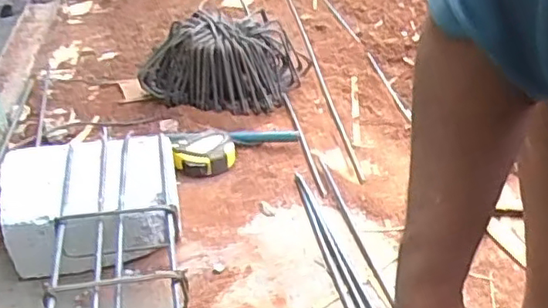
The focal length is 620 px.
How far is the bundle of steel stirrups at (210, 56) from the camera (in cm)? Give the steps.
Edges: (142, 65), (303, 69)
True size ≈ 32.5 cm
Size in the image = √((303 - 142)² + (69 - 65)²) = 161 px
Depth = focal length × true size / size in the image = 620 × 32.5 / 161 = 125.2 cm
